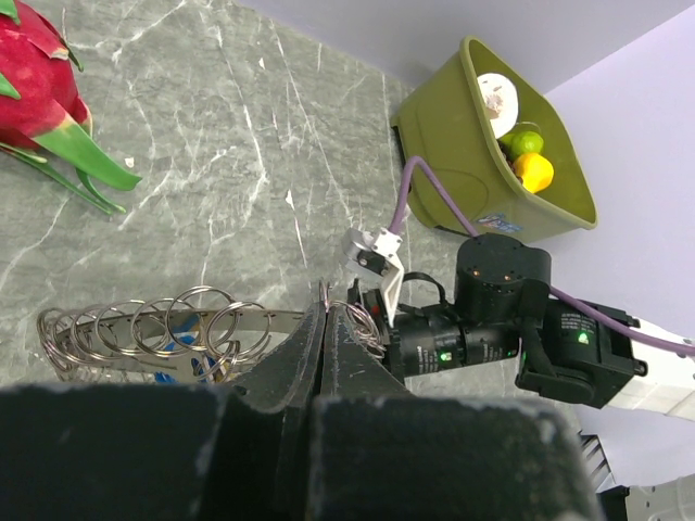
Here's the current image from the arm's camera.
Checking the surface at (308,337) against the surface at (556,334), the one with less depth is the surface at (308,337).
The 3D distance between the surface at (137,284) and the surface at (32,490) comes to 35.5 cm.
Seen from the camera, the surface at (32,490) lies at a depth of 2.9 cm.
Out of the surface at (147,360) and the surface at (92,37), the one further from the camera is the surface at (92,37).
